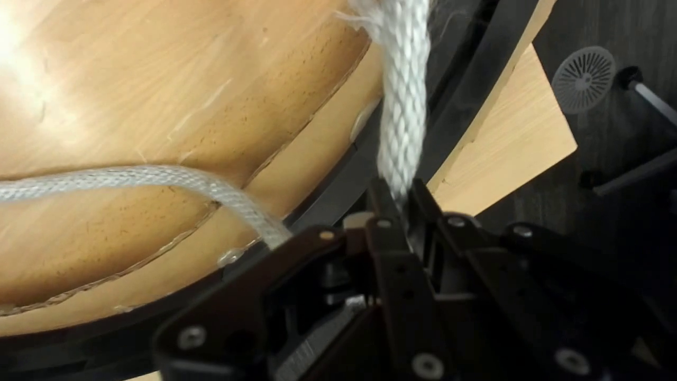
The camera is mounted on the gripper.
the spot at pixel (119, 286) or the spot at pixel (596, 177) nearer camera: The spot at pixel (119, 286)
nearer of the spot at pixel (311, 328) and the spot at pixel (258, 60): The spot at pixel (311, 328)
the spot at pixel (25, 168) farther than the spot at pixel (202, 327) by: 0.25 metres
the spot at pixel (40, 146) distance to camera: 0.33 metres
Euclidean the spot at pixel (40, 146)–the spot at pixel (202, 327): 0.34 metres
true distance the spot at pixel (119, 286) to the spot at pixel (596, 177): 1.67 metres
